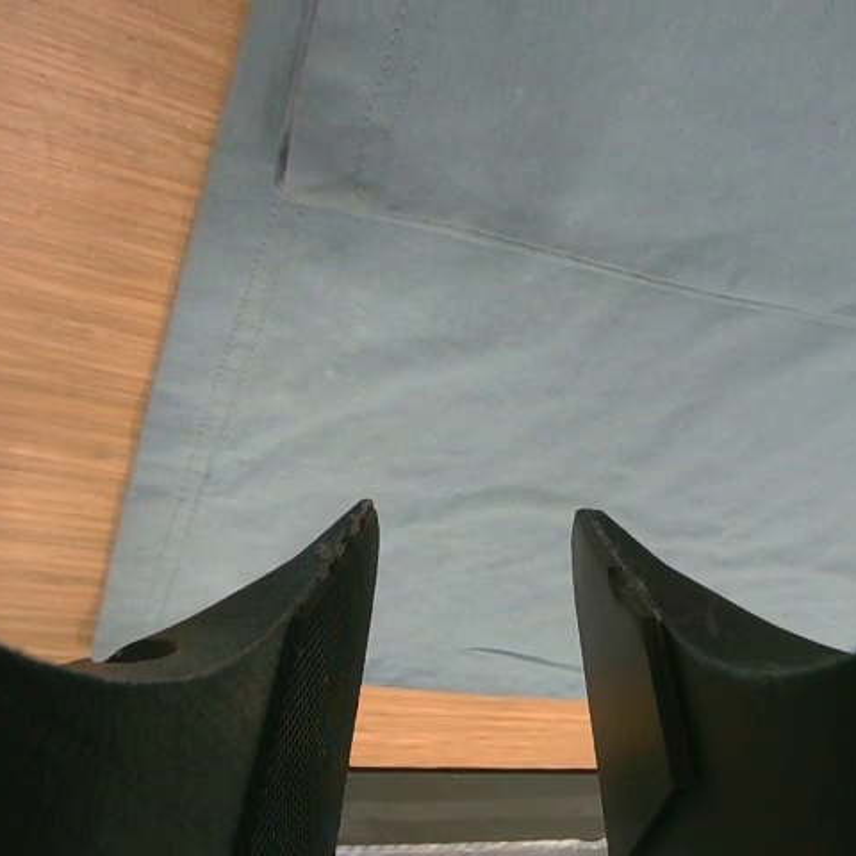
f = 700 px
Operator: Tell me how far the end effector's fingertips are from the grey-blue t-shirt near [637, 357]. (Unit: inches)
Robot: 3.9 inches away.
